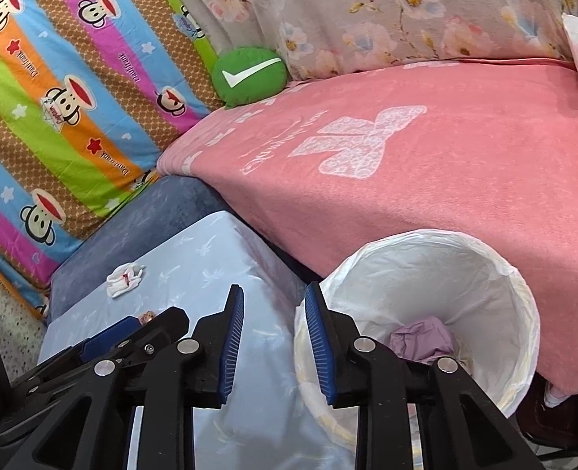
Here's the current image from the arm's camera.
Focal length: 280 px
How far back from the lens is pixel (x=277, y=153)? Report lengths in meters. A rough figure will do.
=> Somewhere near 0.58m.
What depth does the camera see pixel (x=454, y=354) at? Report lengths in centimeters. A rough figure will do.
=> About 33cm.
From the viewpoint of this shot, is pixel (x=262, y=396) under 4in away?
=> No.
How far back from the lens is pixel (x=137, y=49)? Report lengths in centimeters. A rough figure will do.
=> Looks like 84cm.
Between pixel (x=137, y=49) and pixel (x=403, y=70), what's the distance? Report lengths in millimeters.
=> ~1030mm
